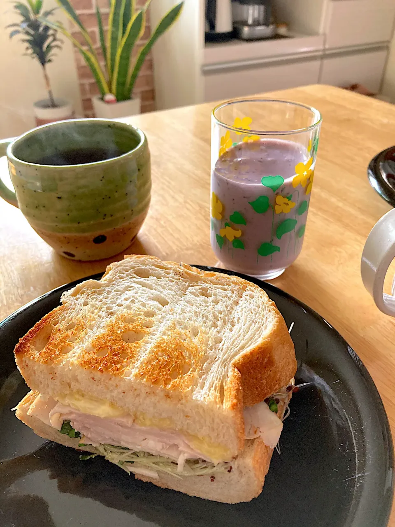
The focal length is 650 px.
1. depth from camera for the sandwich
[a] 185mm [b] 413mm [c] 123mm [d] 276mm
[d] 276mm
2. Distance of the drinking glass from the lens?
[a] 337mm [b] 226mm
[a] 337mm
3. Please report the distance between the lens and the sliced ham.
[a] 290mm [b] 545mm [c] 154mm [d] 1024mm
[a] 290mm
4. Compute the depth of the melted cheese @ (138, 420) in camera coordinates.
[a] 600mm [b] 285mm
[b] 285mm
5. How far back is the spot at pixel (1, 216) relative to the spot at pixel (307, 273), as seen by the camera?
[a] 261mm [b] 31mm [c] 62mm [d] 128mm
[c] 62mm
